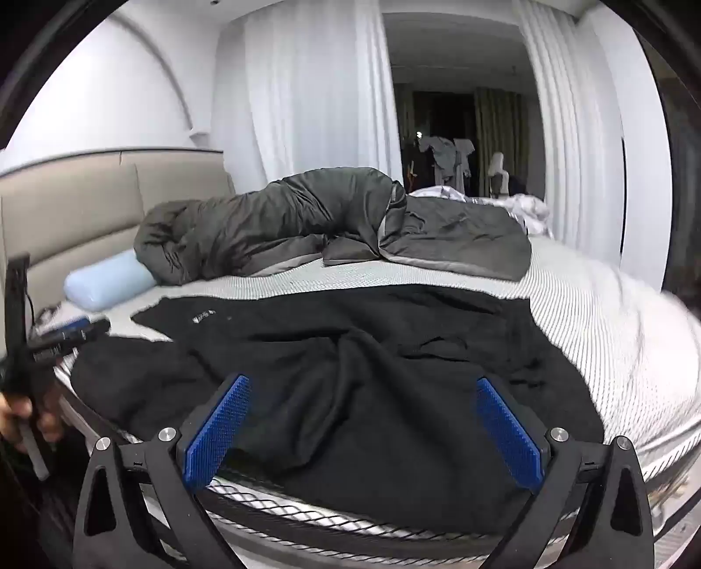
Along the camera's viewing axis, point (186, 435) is 65 mm out.
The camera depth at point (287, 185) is 1041 mm.
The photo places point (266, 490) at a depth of 176 mm.
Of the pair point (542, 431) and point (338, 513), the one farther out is point (338, 513).
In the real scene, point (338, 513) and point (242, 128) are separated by 2630 mm, point to point.
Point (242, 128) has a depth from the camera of 1879 mm.
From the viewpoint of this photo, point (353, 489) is 171 mm away.
